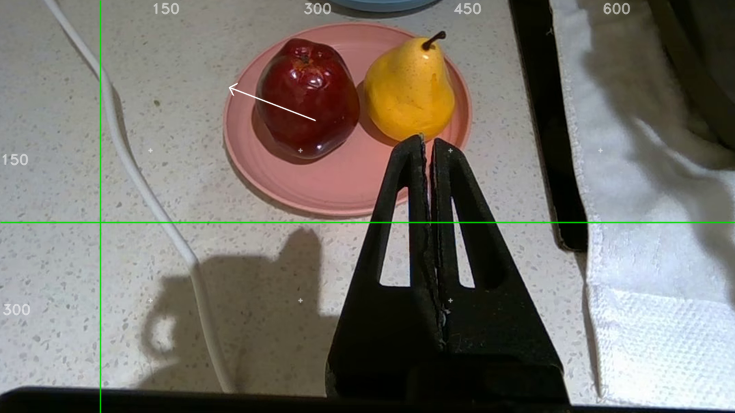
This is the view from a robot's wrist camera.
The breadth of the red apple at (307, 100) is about 76 mm.
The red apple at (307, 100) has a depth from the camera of 298 mm.
